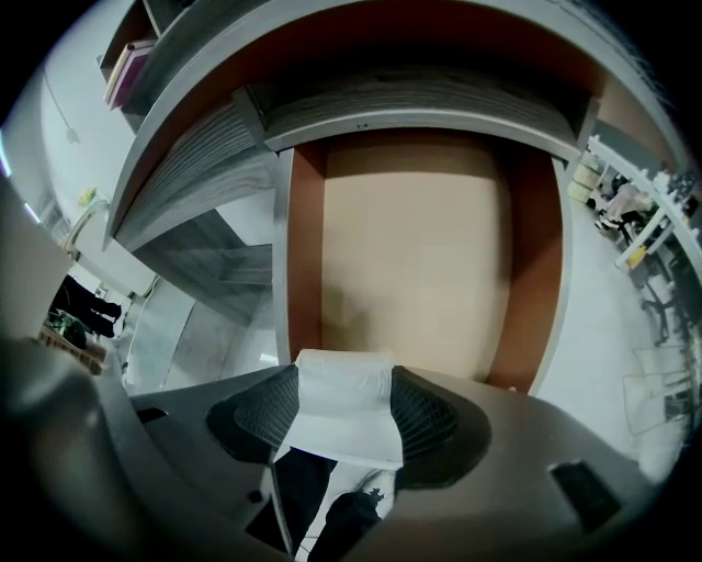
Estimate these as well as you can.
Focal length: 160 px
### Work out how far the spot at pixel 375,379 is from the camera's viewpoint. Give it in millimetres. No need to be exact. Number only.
94

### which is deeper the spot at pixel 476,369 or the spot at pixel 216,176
spot at pixel 476,369

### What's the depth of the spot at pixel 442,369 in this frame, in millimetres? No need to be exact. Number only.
138

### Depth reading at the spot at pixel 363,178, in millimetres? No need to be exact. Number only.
133

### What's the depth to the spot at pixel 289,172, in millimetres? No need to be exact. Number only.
91

